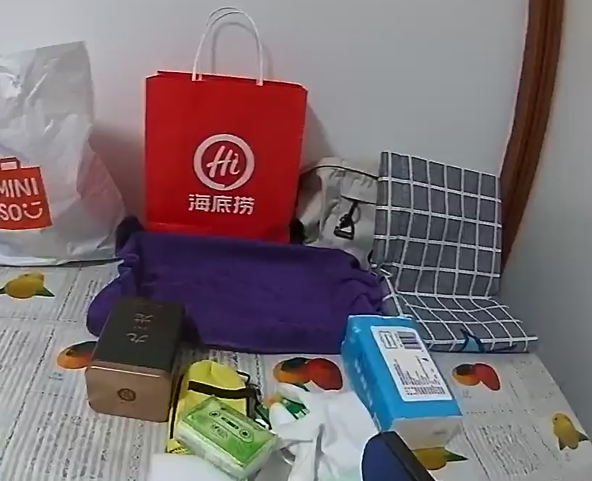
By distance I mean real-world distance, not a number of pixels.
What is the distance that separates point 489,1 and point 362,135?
40.7 centimetres

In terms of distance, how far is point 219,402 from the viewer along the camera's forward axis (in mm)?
369

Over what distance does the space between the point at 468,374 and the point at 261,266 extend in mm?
344

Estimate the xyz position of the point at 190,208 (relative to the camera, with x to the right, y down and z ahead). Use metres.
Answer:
(-0.156, -0.050, 0.649)

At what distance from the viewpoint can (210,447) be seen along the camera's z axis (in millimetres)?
318

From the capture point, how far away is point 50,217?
20.40 inches

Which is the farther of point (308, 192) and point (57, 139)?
point (308, 192)

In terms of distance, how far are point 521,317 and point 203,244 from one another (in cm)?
66.6

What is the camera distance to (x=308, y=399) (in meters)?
0.387

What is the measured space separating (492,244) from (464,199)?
9.7cm

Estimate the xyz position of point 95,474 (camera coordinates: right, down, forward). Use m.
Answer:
(-0.164, 0.200, 0.312)

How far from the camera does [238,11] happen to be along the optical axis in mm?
651

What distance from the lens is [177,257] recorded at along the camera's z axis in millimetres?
642

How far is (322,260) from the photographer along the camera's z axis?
69.8 centimetres

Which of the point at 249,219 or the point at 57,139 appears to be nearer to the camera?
the point at 57,139

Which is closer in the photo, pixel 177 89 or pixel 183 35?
pixel 177 89

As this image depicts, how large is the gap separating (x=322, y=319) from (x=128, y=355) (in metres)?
0.277

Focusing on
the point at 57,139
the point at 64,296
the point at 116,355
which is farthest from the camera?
the point at 64,296

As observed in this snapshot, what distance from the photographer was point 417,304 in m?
0.657

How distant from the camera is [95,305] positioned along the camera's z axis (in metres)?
0.471

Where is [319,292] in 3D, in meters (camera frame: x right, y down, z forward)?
(0.035, 0.074, 0.641)

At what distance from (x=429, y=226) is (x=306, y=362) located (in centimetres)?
31.0

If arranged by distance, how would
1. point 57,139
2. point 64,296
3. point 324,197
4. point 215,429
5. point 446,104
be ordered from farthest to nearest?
point 446,104 > point 324,197 > point 64,296 > point 57,139 > point 215,429
